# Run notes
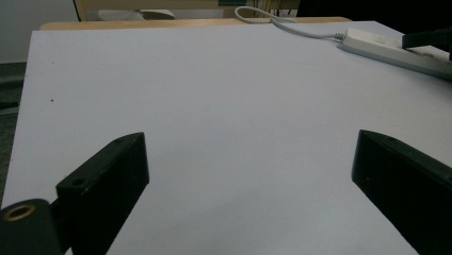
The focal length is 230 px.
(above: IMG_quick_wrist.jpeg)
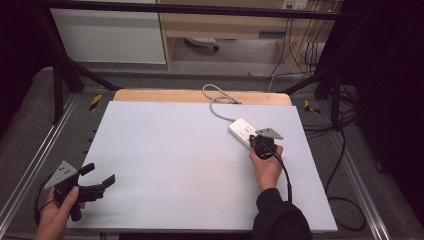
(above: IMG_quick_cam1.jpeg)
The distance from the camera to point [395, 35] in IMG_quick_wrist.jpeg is 589mm.
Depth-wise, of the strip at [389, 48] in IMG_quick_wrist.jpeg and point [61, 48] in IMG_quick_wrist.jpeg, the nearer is point [61, 48] in IMG_quick_wrist.jpeg.
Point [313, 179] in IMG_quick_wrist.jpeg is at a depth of 206mm.
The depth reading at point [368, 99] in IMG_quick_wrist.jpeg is 327mm.
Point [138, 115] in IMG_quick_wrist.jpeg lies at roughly 238mm from the camera.
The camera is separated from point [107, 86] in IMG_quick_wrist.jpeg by 267mm.
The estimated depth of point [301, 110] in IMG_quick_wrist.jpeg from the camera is 283mm.
